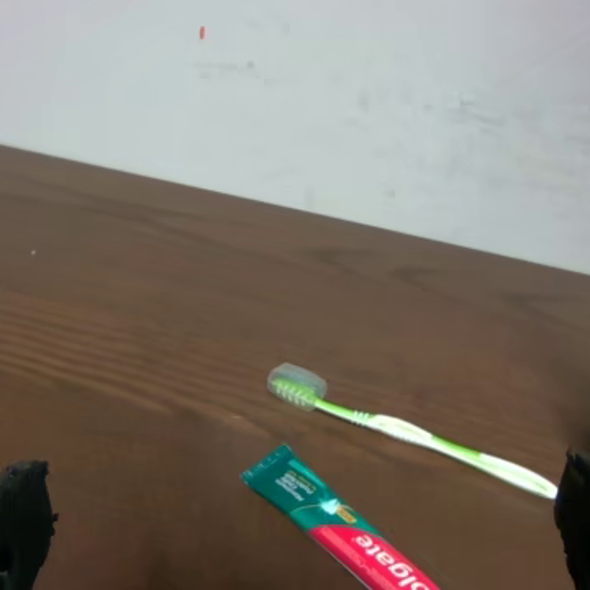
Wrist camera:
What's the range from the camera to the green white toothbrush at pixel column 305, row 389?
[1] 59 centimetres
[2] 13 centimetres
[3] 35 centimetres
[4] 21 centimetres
[3] 35 centimetres
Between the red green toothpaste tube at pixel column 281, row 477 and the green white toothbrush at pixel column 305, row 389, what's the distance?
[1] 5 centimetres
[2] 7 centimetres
[2] 7 centimetres
